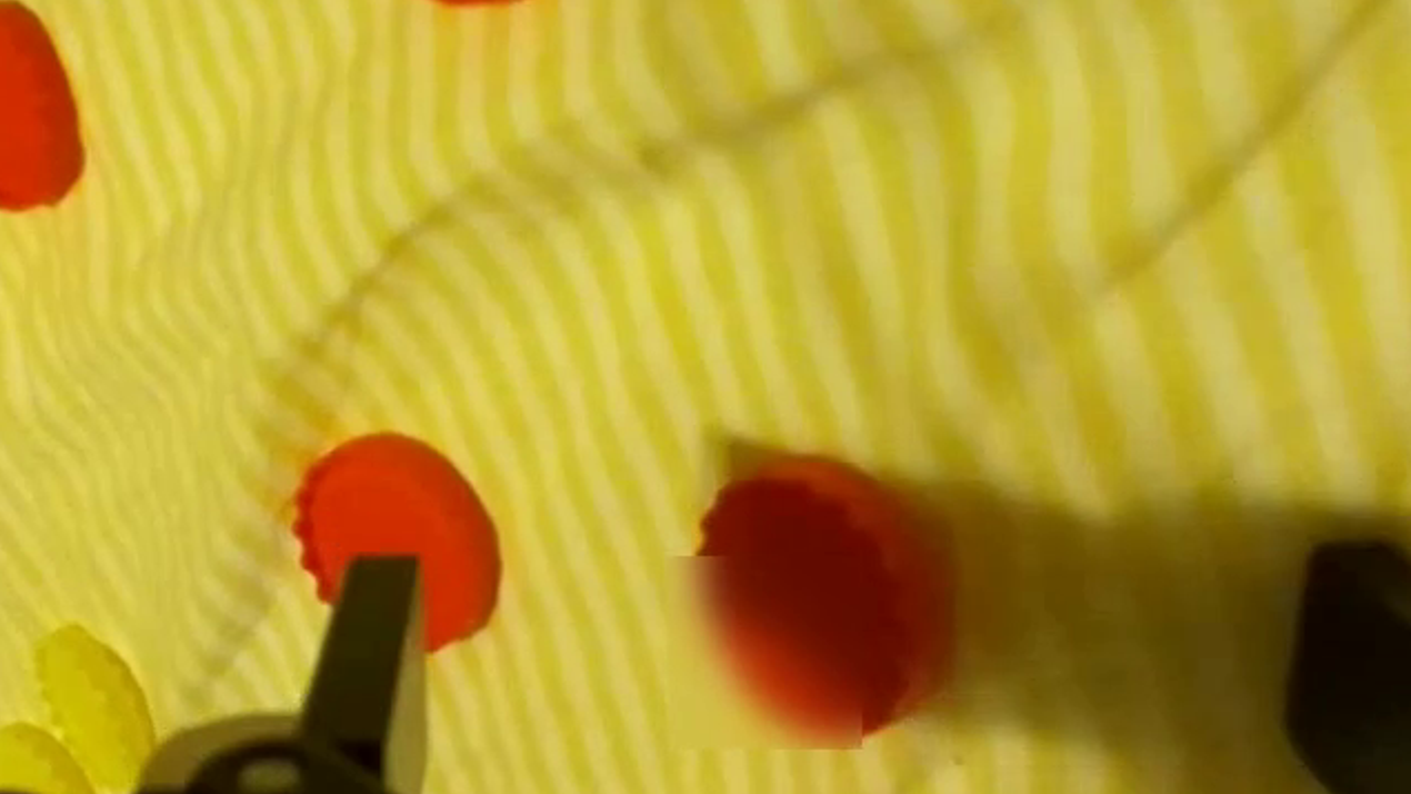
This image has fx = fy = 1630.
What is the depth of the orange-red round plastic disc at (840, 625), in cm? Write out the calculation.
Physical size ≈ 3.2 cm
Edge pixels: (765, 459), (886, 726)
Apparent size = √((886 − 765)² + (726 − 459)²) = 293 px
Depth = focal length × physical size ÷ apparent size = 1630 × 3.2 ÷ 293 = 17.8 cm
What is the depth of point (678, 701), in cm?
20.3
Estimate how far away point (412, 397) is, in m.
0.22
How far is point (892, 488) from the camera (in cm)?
17.2
